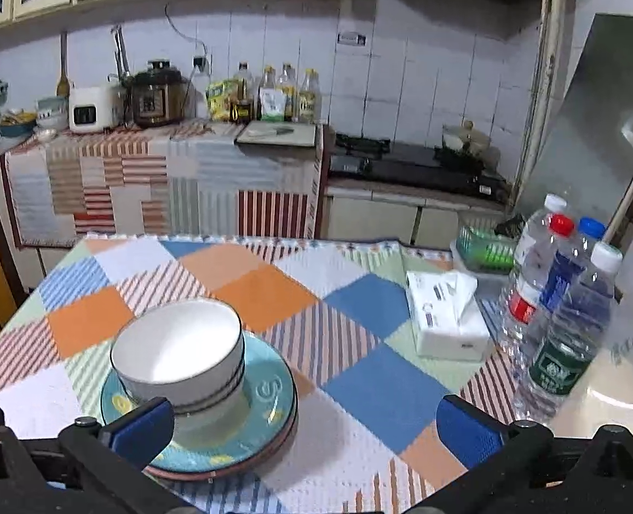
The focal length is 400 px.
estimated depth of the surface at 252,51: 159 centimeters
the surface at 441,306 depth estimate: 51 centimeters
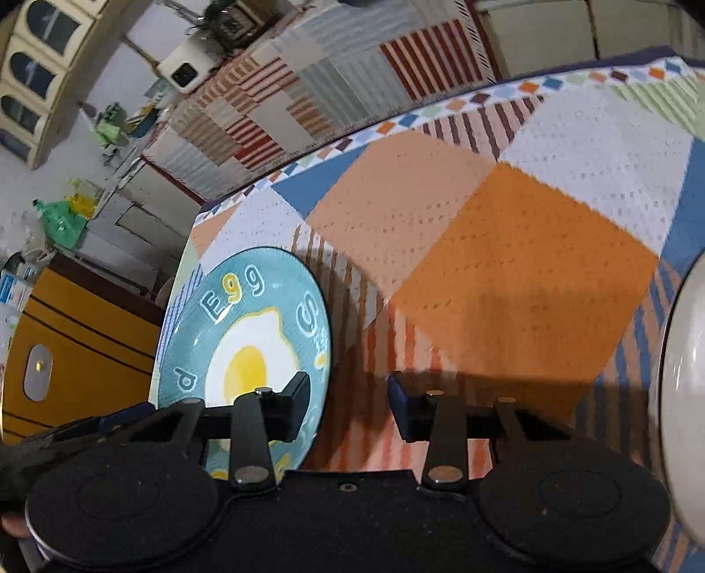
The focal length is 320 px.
estimated depth of the surface at 138,270: 200 centimeters
the surface at 274,129 depth estimate: 103 centimeters
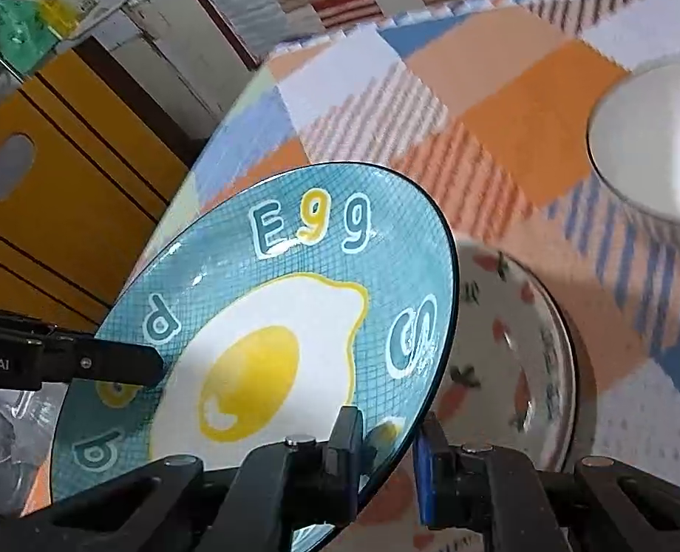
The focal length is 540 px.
estimated depth of the surface at 349,60: 54 centimeters
the surface at 147,509 depth estimate: 7 centimeters
